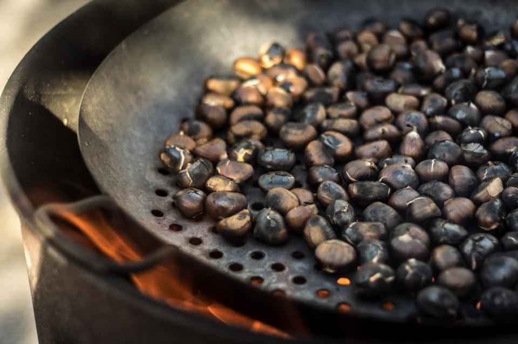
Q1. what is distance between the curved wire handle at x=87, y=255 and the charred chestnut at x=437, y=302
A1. 22.5 centimeters

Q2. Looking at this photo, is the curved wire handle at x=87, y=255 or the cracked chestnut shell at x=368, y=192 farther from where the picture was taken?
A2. That's the cracked chestnut shell.

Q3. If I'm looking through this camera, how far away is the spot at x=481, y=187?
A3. Roughly 62.7 centimeters from the viewpoint.

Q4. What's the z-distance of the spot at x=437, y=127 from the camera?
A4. It's 69.9 centimeters away.

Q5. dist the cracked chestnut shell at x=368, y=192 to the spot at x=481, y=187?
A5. It's about 8.5 centimeters.

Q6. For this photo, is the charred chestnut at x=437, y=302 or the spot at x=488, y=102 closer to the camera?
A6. The charred chestnut at x=437, y=302 is closer.

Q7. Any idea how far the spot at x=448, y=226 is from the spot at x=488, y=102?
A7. I'd say 16.2 centimeters.

